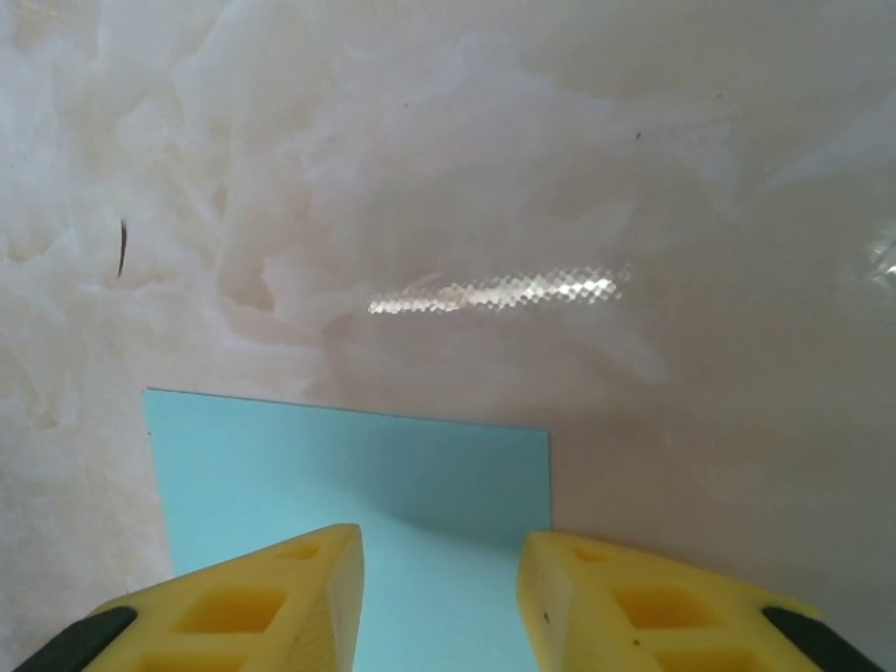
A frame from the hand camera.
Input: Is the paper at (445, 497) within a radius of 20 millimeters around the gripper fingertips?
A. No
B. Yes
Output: B
